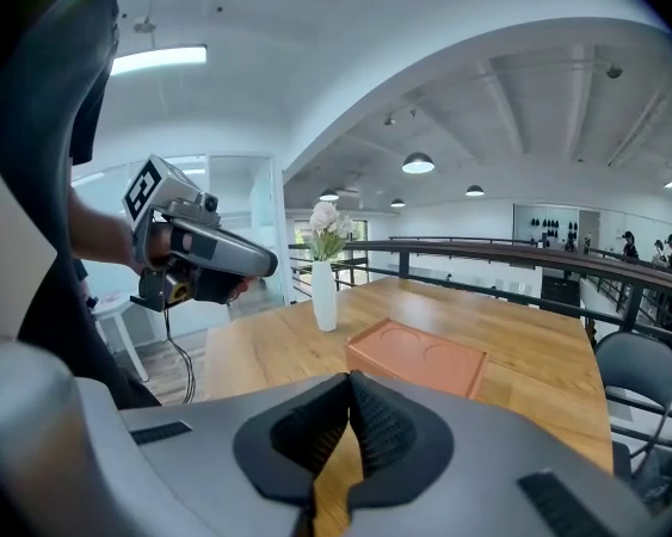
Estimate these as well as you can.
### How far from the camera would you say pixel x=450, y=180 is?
Roughly 490.6 cm

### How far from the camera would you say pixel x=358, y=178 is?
Roughly 591.7 cm

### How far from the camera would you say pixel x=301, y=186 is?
Roughly 563.5 cm

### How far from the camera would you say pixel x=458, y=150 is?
Roughly 379.4 cm

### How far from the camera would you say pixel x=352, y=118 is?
Roughly 154.5 cm

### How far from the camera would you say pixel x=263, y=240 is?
Roughly 348.6 cm

